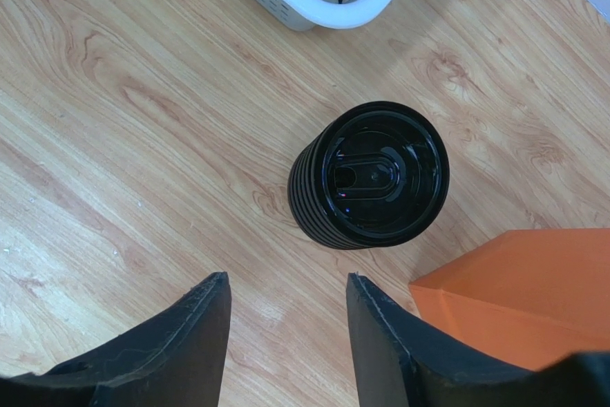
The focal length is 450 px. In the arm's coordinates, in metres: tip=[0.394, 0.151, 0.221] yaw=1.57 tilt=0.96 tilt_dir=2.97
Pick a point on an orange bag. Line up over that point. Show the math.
Orange bag: at (581, 287)
Spot straight below the gripper: (233, 271)
Offset right in the image ≈ 0.171 m
Offset up in the image ≈ -0.008 m
Image right, in the arm's axes = (cos(yaw), sin(yaw)) = (cos(1.57), sin(1.57)) = (0.001, 1.000)
Image up, in the arm's axes = (-sin(yaw), cos(yaw)) = (-1.000, 0.001)
Move = offset right · image right + offset up · image up = 0.171 · (0.001, 1.000) + (-0.008) · (-1.000, 0.001) = (0.008, 0.171) m
New position = tip + move = (0.394, 0.151) + (0.008, 0.171) = (0.402, 0.322) m
Length of the move = √(0.008² + 0.171²) = 0.171 m
Already lined up (within 0.02 m)? 0.171 ≥ 0.02, so no
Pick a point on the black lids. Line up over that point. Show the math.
Black lids: at (370, 174)
Spot straight below the gripper: (233, 271)
Offset right in the image ≈ 0.082 m
Offset up in the image ≈ 0.063 m
Image right, in the arm's axes = (cos(yaw), sin(yaw)) = (cos(1.57), sin(1.57)) = (0.001, 1.000)
Image up, in the arm's axes = (-sin(yaw), cos(yaw)) = (-1.000, 0.001)
Move = offset right · image right + offset up · image up = 0.082 · (0.001, 1.000) + 0.063 · (-1.000, 0.001) = (-0.063, 0.082) m
New position = tip + move = (0.394, 0.151) + (-0.063, 0.082) = (0.331, 0.233) m
Length of the move = √((-0.063)² + 0.082²) = 0.103 m
Already lined up (within 0.02 m)? 0.103 ≥ 0.02, so no
